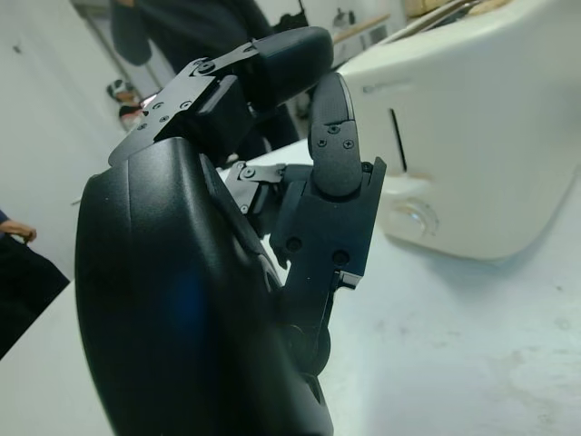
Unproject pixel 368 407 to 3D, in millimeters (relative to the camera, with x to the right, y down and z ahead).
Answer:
(52, 121, 166)

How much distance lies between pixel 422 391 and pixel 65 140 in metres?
2.044

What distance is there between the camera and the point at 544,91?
5.58 inches

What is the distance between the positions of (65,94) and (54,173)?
53.8 cm

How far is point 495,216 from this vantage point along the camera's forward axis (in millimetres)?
174

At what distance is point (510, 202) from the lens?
0.168m

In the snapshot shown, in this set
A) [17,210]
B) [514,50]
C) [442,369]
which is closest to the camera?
[514,50]

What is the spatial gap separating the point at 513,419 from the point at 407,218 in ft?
0.420

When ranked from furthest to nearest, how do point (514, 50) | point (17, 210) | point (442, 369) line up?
1. point (17, 210)
2. point (442, 369)
3. point (514, 50)

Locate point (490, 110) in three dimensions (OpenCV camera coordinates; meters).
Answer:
(0.110, -0.053, 0.142)

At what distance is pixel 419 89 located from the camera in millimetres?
155

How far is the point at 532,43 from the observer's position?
0.418 ft

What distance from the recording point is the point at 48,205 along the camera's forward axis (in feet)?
4.657

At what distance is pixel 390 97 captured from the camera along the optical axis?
17.0 cm

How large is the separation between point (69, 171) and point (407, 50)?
1.929m

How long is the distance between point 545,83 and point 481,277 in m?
0.133

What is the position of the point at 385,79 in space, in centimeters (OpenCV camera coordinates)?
(6.3, -8.1, 16.7)

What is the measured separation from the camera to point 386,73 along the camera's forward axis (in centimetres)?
16.5

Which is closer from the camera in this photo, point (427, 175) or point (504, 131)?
point (504, 131)

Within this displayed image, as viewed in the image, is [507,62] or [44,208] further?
[44,208]

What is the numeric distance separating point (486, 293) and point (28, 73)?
2172 millimetres

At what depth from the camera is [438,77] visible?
14.4 centimetres

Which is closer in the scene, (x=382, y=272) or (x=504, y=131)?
(x=504, y=131)
